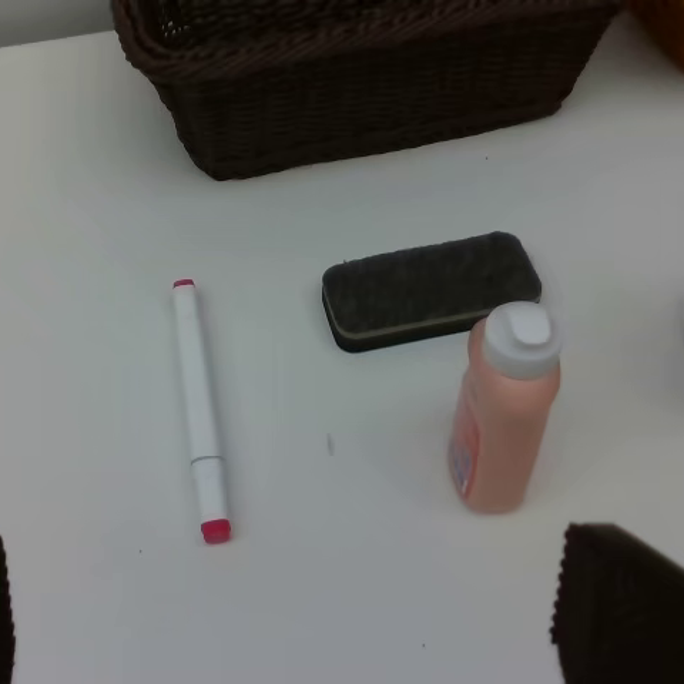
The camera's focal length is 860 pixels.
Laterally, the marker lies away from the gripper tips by 3 cm to the left.
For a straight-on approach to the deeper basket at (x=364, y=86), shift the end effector 6 cm to the right and 2 cm up.
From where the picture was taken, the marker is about 42 cm away.
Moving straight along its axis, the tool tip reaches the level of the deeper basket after 41 cm.
